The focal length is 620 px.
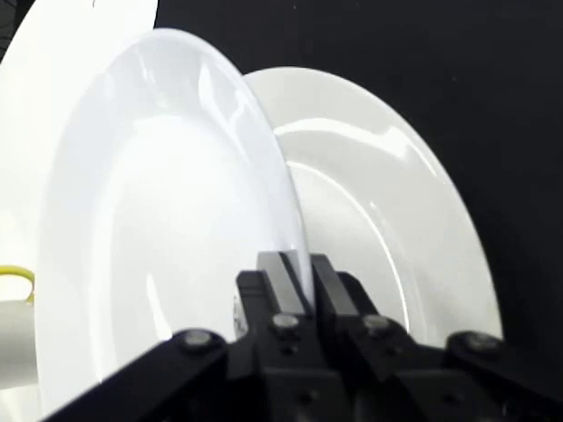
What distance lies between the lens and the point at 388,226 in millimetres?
253

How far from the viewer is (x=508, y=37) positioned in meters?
0.233

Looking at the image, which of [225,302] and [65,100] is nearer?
[225,302]

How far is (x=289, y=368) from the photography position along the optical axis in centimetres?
10.5

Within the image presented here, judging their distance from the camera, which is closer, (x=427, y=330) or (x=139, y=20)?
(x=427, y=330)

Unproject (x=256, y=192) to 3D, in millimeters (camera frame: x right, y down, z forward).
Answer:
(-8, -6, 199)

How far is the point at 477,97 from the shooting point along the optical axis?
241 mm

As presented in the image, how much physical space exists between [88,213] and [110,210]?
0.012 meters

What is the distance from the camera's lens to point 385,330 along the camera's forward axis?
0.419ft

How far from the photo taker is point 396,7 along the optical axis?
0.266 meters

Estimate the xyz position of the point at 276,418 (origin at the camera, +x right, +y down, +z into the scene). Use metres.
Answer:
(-0.001, 0.030, 0.090)

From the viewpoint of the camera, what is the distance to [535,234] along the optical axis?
0.741 feet

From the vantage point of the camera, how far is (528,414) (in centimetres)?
11.3

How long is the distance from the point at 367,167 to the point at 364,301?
0.120 metres

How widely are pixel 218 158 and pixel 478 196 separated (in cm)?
9.6

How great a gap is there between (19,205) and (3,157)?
0.073 meters

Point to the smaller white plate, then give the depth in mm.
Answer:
(164, 203), 242 mm

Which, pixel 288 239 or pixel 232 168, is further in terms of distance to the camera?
pixel 232 168
